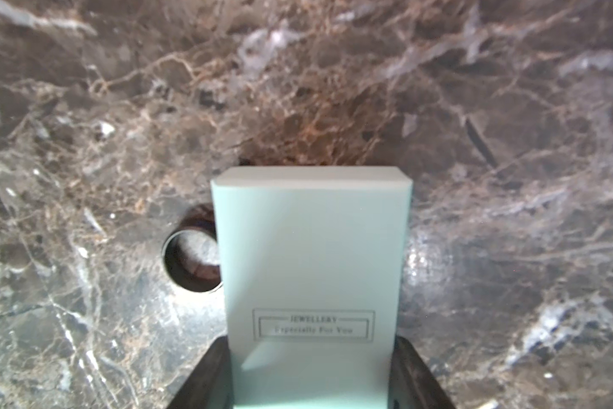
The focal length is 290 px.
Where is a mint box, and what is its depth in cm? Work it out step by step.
Position in the image: (312, 254)
Edges: (224, 299), (398, 299)
Span in the image = 398 − 224 = 174 px
Actual span ≈ 4.9 cm
Depth = focal length × actual span / span in the image = 290 × 4.9 / 174 = 8.2 cm
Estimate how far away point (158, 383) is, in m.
0.12
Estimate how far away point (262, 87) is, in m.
0.09
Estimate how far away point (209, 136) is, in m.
0.09
